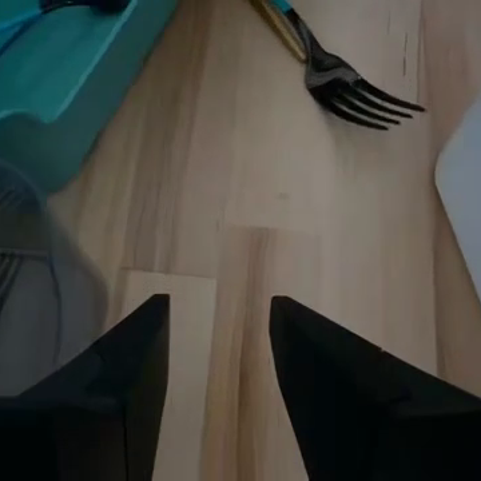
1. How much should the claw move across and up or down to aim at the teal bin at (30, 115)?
left: 6.6 centimetres; up: 4.6 centimetres
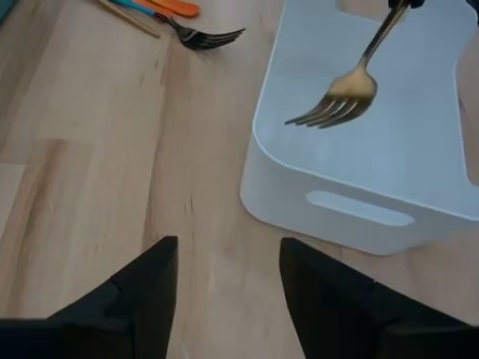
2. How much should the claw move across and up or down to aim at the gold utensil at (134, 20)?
left: 7.8 centimetres; up: 10.1 centimetres
